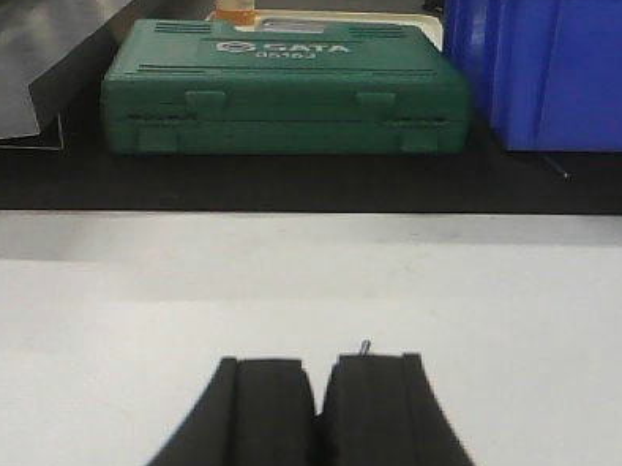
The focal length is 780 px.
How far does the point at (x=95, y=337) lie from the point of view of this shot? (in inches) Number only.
20.6
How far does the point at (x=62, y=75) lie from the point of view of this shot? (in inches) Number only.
26.6
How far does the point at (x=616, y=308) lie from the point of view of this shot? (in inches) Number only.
22.9
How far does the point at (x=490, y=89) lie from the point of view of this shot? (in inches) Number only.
30.7
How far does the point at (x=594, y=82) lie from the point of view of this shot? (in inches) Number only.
28.6
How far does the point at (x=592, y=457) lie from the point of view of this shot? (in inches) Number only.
17.1
